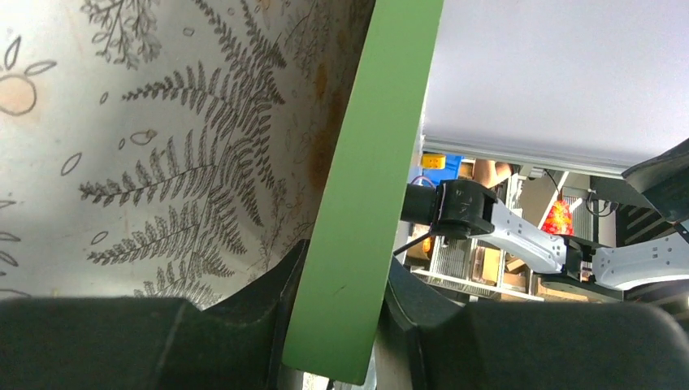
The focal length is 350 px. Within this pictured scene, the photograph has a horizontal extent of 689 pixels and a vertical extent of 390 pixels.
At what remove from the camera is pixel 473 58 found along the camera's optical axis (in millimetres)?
667

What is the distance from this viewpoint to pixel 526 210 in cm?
113.7

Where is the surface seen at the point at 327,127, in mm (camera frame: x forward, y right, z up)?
(256, -14, 52)

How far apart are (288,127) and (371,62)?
0.108m

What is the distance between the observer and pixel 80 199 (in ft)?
0.301

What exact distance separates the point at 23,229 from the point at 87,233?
0.016m

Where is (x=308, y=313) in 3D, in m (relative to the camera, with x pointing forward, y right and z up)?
(0.080, -0.009, -0.026)

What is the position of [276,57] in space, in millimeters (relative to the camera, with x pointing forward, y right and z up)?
(171, -34, 70)

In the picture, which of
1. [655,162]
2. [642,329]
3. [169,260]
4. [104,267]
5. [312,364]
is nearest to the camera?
[642,329]

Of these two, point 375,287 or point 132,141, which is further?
point 132,141

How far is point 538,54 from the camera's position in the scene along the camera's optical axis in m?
0.624

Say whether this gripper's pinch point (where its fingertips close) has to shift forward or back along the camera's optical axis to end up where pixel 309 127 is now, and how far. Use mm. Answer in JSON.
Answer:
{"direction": "forward", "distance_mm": 75}

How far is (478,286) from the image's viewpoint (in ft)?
8.709

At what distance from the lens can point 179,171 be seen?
124 mm

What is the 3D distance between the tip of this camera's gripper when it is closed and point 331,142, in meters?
0.133

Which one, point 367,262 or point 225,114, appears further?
point 225,114

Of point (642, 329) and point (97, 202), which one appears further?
point (97, 202)

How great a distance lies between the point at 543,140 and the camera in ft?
2.668

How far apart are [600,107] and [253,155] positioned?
77.8 cm

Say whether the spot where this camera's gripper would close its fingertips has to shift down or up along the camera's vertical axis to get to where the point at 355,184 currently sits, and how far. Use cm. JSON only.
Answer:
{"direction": "up", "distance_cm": 2.2}

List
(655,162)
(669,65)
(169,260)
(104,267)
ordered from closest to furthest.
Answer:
(104,267), (169,260), (655,162), (669,65)

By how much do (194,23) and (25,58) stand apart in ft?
0.181

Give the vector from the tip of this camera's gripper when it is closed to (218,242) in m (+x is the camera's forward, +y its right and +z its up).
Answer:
(0.005, -0.054, -0.001)

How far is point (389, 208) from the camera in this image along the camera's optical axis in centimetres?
8.7

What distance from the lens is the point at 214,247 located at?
15.1 cm

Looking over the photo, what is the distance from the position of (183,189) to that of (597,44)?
2.316 ft

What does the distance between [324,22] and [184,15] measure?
0.121 m
